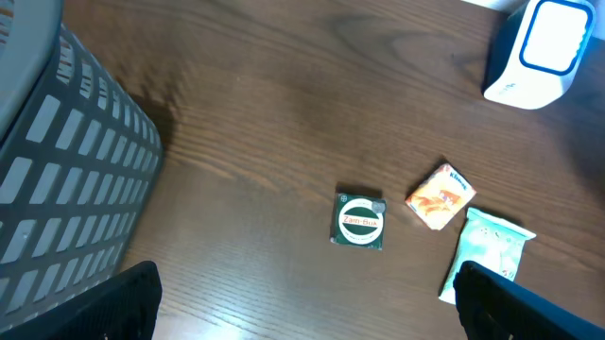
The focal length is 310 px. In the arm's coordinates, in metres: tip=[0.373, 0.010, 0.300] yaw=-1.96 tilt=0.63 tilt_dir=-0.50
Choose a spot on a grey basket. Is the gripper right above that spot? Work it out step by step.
Grey basket: pixel (80, 146)
Spot straight below the gripper: (282, 236)
Offset right in the image ≈ -0.143 m
Offset up in the image ≈ 0.066 m
Image right, in the arm's axes = (cos(yaw), sin(yaw)) = (cos(-1.96), sin(-1.96)) = (-0.379, -0.925)
Image up, in the arm's axes = (-sin(yaw), cos(yaw)) = (0.925, -0.379)
Move = offset right * image right + offset up * image up = -0.143 * (-0.379, -0.925) + 0.066 * (0.925, -0.379) = (0.115, 0.107) m
New position = tip + move = (0.373, 0.010) + (0.115, 0.107) = (0.488, 0.117) m
Distance to move = sqrt(0.115^2 + 0.107^2) = 0.157 m
Lined up (within 0.02 m)? 0.157 >= 0.02, so no
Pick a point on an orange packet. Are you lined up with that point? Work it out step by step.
Orange packet: pixel (444, 194)
Spot straight below the gripper: (282, 236)
Offset right in the image ≈ 0.205 m
Offset up in the image ≈ 0.055 m
Image right, in the arm's axes = (cos(yaw), sin(yaw)) = (cos(-1.96), sin(-1.96)) = (-0.379, -0.925)
Image up, in the arm's axes = (-sin(yaw), cos(yaw)) = (0.925, -0.379)
Move = offset right * image right + offset up * image up = 0.205 * (-0.379, -0.925) + 0.055 * (0.925, -0.379) = (-0.027, -0.210) m
New position = tip + move = (0.373, 0.010) + (-0.027, -0.210) = (0.346, -0.200) m
Distance to move = sqrt((-0.027)^2 + (-0.210)^2) = 0.212 m
Lined up (within 0.02 m)? 0.212 >= 0.02, so no
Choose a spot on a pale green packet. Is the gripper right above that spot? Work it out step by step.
Pale green packet: pixel (492, 237)
Spot straight below the gripper: (282, 236)
Offset right in the image ≈ 0.268 m
Offset up in the image ≈ 0.001 m
Image right, in the arm's axes = (cos(yaw), sin(yaw)) = (cos(-1.96), sin(-1.96)) = (-0.379, -0.925)
Image up, in the arm's axes = (-sin(yaw), cos(yaw)) = (0.925, -0.379)
Move = offset right * image right + offset up * image up = 0.268 * (-0.379, -0.925) + 0.001 * (0.925, -0.379) = (-0.101, -0.248) m
New position = tip + move = (0.373, 0.010) + (-0.101, -0.248) = (0.272, -0.238) m
Distance to move = sqrt((-0.101)^2 + (-0.248)^2) = 0.268 m
Lined up (within 0.02 m)? 0.268 >= 0.02, so no
